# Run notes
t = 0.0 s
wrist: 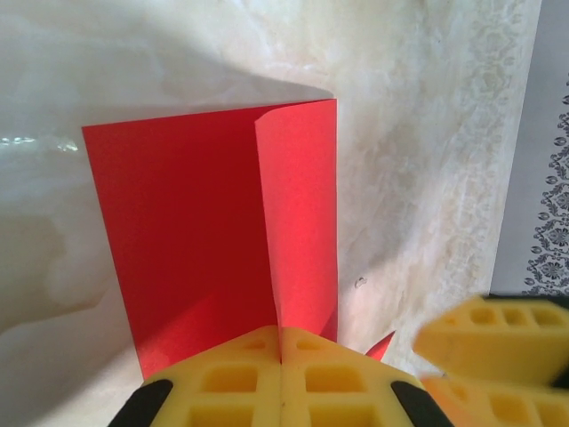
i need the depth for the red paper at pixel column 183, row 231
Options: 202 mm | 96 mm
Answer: 96 mm
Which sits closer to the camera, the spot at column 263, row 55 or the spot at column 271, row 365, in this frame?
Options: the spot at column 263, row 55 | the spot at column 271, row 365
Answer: the spot at column 271, row 365
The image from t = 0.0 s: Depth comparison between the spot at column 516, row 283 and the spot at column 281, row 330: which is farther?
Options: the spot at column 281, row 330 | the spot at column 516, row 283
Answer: the spot at column 516, row 283
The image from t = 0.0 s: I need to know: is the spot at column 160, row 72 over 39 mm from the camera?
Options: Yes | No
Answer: Yes
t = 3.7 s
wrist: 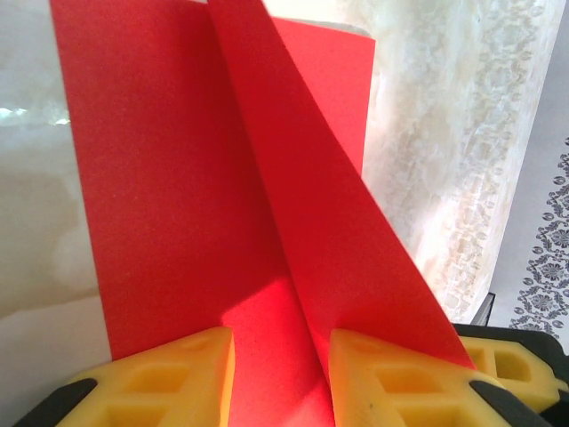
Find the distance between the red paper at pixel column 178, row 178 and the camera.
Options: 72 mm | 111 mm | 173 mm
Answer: 72 mm
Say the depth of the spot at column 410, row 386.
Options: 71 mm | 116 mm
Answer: 71 mm
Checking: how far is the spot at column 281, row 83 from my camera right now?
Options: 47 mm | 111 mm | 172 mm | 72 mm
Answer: 72 mm
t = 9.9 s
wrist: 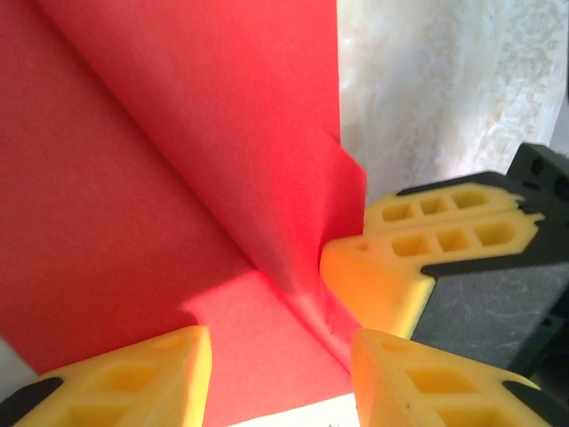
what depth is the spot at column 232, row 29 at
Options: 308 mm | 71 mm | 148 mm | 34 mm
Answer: 71 mm
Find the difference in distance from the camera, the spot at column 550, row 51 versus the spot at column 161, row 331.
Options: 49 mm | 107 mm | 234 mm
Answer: 234 mm
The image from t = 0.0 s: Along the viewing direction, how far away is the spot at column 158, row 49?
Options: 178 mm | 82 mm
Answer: 82 mm
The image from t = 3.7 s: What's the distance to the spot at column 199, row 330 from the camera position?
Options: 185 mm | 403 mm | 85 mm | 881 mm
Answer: 85 mm
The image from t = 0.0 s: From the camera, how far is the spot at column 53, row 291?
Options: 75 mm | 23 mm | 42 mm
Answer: 75 mm
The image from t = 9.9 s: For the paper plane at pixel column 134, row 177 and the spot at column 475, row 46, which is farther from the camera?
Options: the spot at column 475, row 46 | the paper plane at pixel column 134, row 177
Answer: the spot at column 475, row 46
